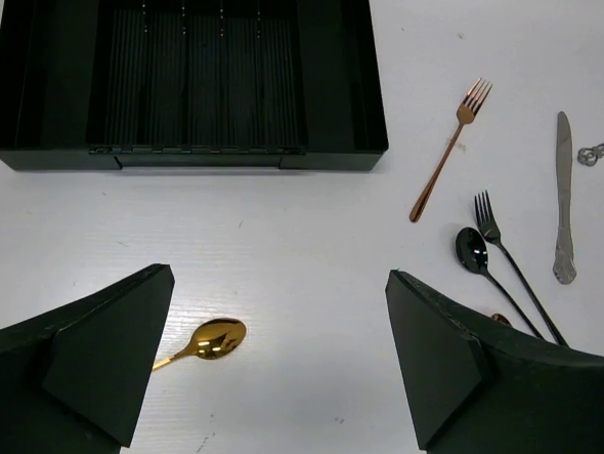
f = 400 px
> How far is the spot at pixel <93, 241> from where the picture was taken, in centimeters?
38 cm
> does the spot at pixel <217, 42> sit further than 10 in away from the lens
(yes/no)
Yes
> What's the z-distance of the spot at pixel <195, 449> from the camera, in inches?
14 in
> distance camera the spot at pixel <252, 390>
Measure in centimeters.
37 cm
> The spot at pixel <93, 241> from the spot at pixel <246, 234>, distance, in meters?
0.15 m
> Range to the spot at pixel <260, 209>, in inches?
17 in
